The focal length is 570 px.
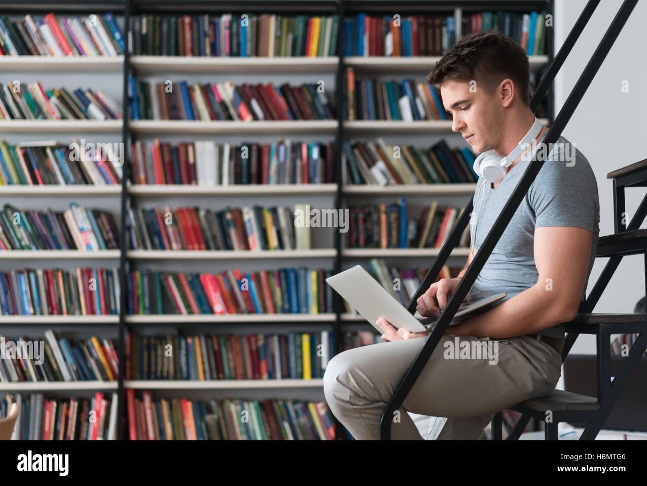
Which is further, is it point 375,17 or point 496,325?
point 375,17

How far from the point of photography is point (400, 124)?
311 centimetres

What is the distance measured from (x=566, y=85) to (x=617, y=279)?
3.65ft

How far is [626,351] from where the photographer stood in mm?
2074

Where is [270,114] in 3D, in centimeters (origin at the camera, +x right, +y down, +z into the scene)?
(-29, -70, 314)

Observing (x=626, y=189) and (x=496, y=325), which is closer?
(x=496, y=325)

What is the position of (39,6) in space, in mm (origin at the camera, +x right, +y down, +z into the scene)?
(-1617, -1342, 3262)

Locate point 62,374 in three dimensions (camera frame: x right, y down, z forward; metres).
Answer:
(-1.37, 0.68, 3.00)

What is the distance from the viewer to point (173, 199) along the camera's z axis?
3306 millimetres

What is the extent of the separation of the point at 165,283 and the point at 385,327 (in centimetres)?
194

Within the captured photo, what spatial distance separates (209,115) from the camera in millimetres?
3142

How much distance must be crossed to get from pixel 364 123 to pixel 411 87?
0.35 metres

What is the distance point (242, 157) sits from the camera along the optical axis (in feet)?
10.3

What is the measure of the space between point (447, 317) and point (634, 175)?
0.77 meters

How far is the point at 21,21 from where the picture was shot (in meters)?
3.34

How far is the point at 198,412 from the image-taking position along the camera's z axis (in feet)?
9.98

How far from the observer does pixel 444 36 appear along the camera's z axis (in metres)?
3.18

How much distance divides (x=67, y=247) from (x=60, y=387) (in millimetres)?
732

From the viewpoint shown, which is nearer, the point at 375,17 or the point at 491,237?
the point at 491,237

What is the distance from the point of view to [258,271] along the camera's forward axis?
10.4 ft

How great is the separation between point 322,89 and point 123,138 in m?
1.12
